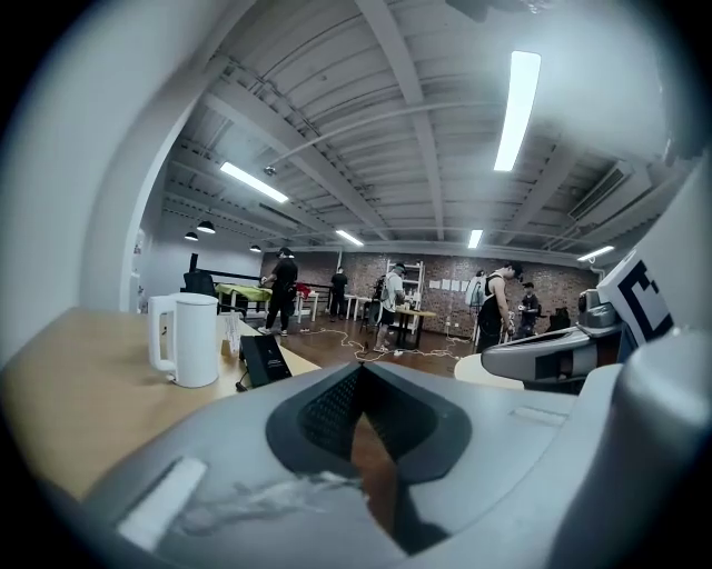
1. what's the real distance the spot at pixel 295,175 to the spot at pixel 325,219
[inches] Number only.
81.4
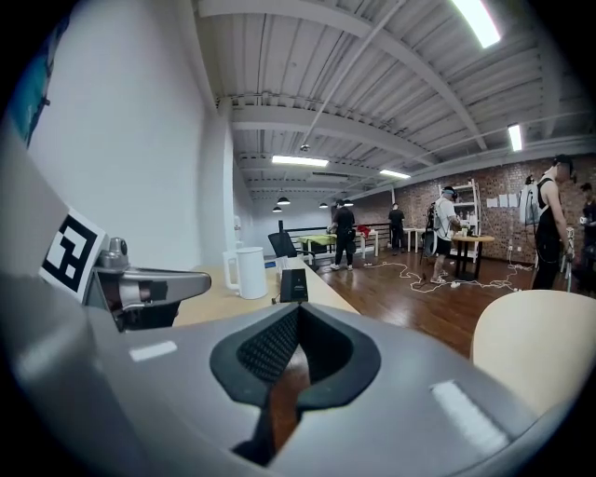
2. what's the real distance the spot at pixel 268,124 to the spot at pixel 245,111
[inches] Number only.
16.4
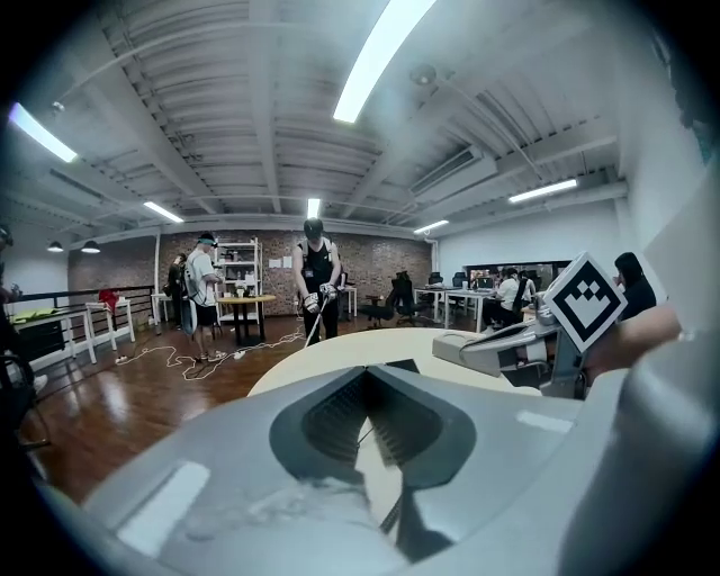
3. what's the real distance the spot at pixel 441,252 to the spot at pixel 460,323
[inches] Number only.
114.2
